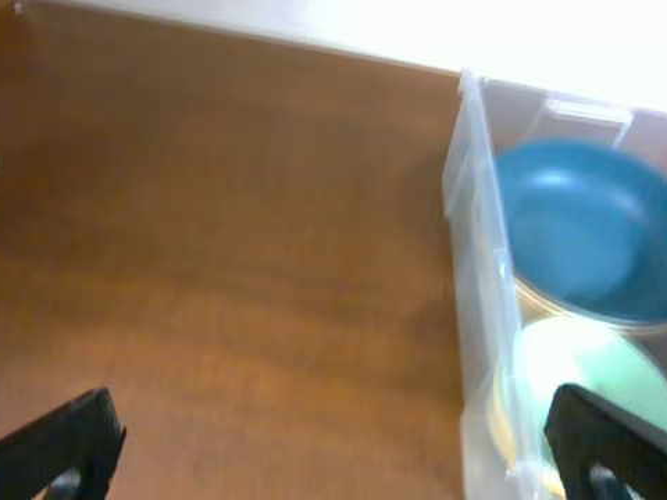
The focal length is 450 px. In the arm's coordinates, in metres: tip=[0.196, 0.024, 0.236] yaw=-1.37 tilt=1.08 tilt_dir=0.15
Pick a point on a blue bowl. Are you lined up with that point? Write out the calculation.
Blue bowl: pixel (613, 240)
Spot straight below the gripper: below the image
Offset right in the image ≈ 0.292 m
Offset up in the image ≈ 0.237 m
Image right, in the arm's axes = (cos(yaw), sin(yaw)) = (cos(-1.37), sin(-1.37)) = (0.199, -0.980)
Image up, in the arm's axes = (-sin(yaw), cos(yaw)) = (0.980, 0.199)
Move = offset right × image right + offset up × image up = 0.292 × (0.199, -0.980) + 0.237 × (0.980, 0.199) = (0.290, -0.239) m
Goal = tip + move = (0.196, 0.024) + (0.290, -0.239) = (0.486, -0.215) m
Length of the move = √(0.290² + (-0.239)²) = 0.376 m
Lined up (within 0.02 m)? 0.376 ≥ 0.02, so no
